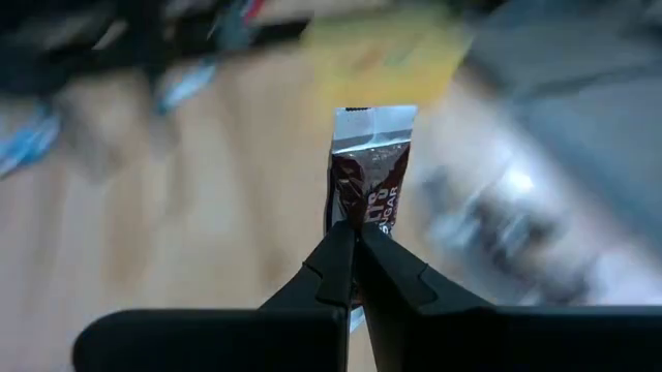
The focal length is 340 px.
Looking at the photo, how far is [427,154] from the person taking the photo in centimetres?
38.3

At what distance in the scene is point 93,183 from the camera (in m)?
0.35

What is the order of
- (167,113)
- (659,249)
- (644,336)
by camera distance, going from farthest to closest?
(167,113)
(659,249)
(644,336)

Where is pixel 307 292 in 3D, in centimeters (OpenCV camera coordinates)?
(-0.4, 2.0, 6.3)

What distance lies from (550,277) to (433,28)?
1.182ft

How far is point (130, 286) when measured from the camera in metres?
0.28

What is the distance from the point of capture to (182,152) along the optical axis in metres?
0.38

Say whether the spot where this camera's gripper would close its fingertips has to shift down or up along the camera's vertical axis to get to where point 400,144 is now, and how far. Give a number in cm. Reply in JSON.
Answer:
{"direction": "up", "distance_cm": 3.1}

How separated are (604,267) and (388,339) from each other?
1.066 feet

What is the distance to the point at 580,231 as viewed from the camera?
321 mm

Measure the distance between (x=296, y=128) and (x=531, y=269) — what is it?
0.28 m

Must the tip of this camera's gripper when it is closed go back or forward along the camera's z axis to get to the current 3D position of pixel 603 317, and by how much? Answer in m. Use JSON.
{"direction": "back", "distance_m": 0.073}

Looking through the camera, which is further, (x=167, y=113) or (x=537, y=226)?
(x=167, y=113)

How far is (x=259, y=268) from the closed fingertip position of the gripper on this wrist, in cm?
20.6

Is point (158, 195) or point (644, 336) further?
point (158, 195)

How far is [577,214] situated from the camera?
334mm

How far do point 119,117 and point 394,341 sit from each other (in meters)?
0.46

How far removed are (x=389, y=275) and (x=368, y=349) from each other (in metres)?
0.21

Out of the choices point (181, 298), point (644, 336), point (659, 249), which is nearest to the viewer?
point (644, 336)

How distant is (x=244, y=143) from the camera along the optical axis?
391mm

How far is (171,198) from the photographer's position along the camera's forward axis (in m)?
0.34

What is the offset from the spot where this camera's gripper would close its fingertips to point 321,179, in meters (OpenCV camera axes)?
(-0.019, -0.023, 0.249)

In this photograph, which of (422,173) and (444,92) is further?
(444,92)

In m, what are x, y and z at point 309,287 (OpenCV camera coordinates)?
(-0.004, 0.020, 0.065)

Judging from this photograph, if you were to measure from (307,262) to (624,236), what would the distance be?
1.234ft

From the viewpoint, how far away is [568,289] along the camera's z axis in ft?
0.90

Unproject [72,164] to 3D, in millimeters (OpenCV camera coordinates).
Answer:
(-282, -21, 366)
